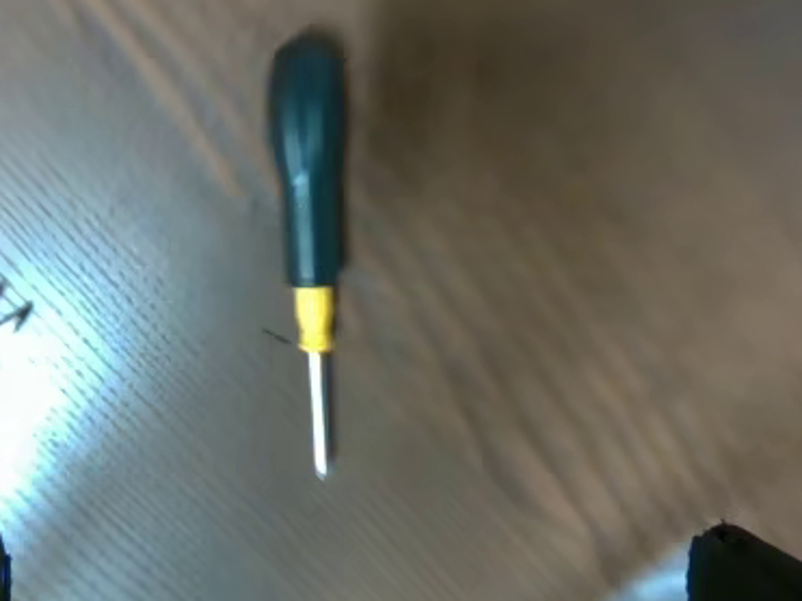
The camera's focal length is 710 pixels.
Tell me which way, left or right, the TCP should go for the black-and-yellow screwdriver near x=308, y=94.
left

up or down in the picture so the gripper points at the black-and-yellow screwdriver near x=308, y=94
up

